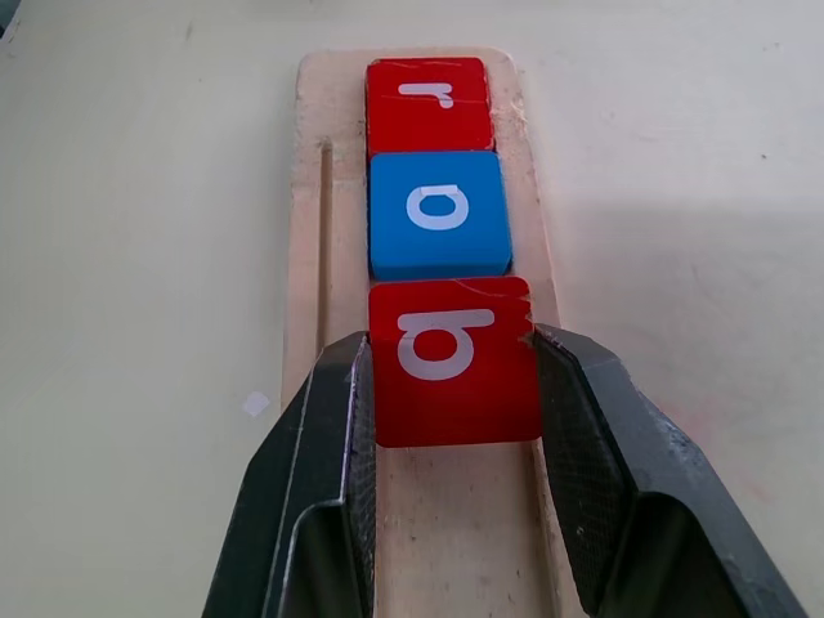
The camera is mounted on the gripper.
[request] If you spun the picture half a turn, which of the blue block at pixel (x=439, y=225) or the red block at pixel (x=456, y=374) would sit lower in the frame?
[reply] the blue block
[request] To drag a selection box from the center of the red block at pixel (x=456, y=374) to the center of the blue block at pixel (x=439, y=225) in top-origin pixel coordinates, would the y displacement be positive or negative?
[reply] negative
